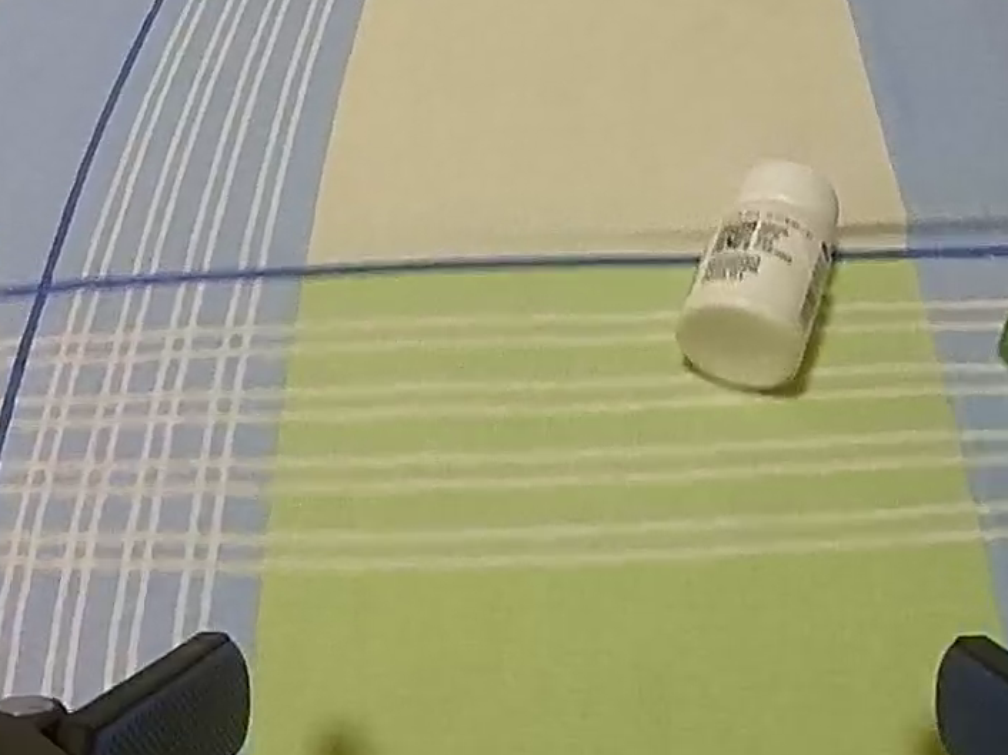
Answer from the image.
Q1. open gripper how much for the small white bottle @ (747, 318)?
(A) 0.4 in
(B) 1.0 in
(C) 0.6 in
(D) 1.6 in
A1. (B) 1.0 in

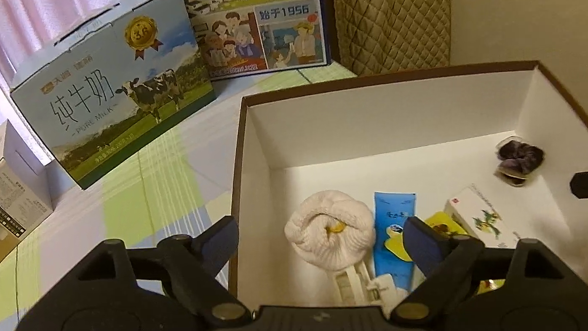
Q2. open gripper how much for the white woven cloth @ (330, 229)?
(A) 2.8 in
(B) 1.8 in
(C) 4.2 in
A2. (A) 2.8 in

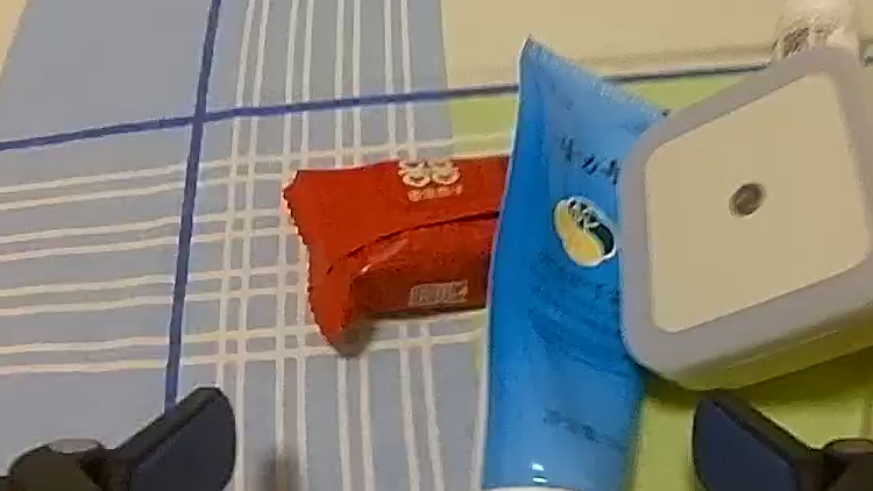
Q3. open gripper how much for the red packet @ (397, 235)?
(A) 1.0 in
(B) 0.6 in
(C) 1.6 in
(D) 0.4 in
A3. (C) 1.6 in

